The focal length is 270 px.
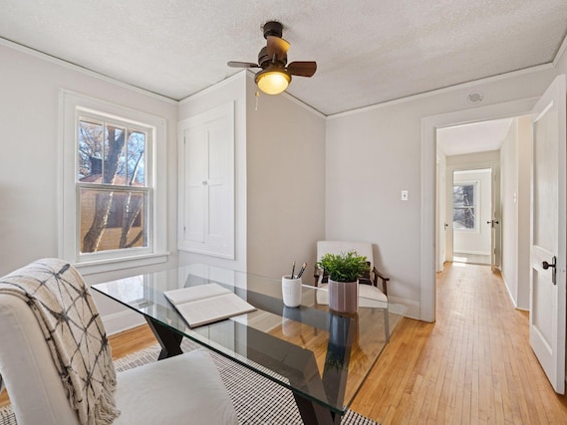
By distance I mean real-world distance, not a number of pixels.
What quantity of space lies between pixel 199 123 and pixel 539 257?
3.30 m

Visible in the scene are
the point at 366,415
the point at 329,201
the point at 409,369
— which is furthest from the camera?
the point at 329,201

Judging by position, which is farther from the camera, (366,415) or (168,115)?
(168,115)

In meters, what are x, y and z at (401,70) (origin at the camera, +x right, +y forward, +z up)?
(1.10, 2.58, 1.33)

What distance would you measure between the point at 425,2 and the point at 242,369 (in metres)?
2.83

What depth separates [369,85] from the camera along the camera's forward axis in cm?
286

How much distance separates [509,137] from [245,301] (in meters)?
5.02

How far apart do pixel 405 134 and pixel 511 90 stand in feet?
3.15

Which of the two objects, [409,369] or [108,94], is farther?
[108,94]

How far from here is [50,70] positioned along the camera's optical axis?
7.30ft

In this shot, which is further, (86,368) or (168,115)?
(168,115)

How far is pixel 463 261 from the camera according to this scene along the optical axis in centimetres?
665

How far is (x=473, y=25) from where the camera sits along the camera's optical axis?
1.96m

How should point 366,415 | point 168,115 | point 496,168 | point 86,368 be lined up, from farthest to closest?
point 496,168 → point 168,115 → point 366,415 → point 86,368

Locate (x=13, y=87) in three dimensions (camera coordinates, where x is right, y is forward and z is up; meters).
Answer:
(-2.12, 2.04, 0.99)

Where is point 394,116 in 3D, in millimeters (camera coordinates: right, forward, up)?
(1304, 3256, 1134)

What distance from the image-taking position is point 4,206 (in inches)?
78.2

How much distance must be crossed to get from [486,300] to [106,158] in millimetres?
5014

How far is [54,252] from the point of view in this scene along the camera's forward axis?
226 cm

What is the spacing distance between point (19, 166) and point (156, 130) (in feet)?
4.19

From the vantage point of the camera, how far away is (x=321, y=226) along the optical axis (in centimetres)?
371

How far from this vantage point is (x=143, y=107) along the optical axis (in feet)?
9.44

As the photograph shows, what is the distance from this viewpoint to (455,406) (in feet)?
5.69
